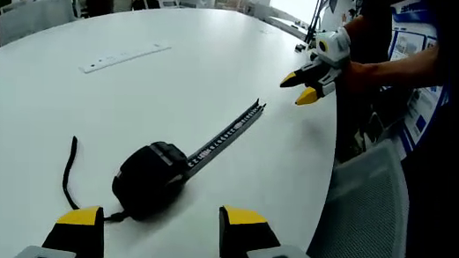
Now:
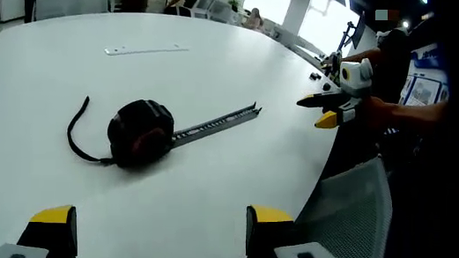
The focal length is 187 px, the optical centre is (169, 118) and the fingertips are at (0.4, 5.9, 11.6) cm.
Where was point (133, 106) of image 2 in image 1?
[137, 158]
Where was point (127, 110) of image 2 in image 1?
[130, 163]
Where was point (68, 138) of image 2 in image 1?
[66, 197]
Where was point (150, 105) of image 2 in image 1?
[158, 151]
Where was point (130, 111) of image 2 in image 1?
[135, 163]
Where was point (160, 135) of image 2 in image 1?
[175, 180]
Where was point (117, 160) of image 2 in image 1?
[130, 213]
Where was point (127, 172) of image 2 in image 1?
[144, 223]
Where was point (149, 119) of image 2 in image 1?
[161, 169]
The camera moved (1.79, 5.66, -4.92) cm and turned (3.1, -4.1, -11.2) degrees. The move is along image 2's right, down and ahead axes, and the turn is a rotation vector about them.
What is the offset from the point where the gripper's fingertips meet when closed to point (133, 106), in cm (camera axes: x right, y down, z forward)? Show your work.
Same point in image 1: (137, 158)
Lens distortion: small
Corrected for the turn = (137, 158) rotated by (-3.1, 4.1, 11.2) degrees = (142, 162)
Disparity in y = 162 - 106 = 56 px
Pixels from centre = 162 - 118 = 44 px
Depth = (focal length · move down - pixels from centre · move ahead) / disparity = (187 · 5.66 - 44 · (-4.92)) / 56 = (1058.42 - (-216.48)) / 56 = 1274.9 / 56 = 22.8 cm
Right of the camera = (x - centre x) · depth / focal length = (133 - 169) · 22.8 / 187 = -4.4 cm
Down from the camera = (y - centre y) · depth / focal length = (106 - 118) · 22.8 / 187 = -1.5 cm
Offset = (right, down, depth) - fingertips = (-4.4, -1.5, 22.8) - (0.4, 5.9, 11.6) = (-4.8, -7.4, 11.2) cm
If I closed now, would that point be between the fingertips? no
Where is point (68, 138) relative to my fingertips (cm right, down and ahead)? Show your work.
Same point in image 1: (66, 197)
Lens distortion: too large to triangulate
Estimated depth ≈ 25.1 cm
Right of the camera ≈ -15.2 cm
Down from the camera ≈ 3.1 cm
Offset = (right, down, depth) - fingertips = (-15.2, 3.1, 25.1) - (0.4, 5.9, 11.6) = (-15.6, -2.8, 13.5) cm
If I closed now, would that point be between the fingertips? no
